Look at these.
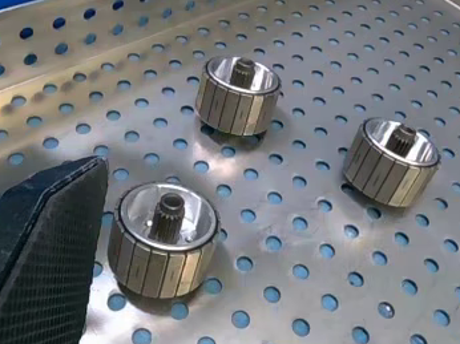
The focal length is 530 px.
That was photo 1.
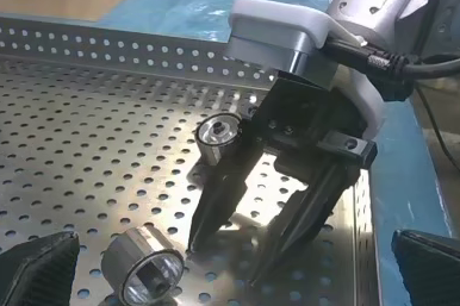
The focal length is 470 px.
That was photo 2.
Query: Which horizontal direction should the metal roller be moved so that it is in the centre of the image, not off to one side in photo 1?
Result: left
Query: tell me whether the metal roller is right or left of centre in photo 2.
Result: left
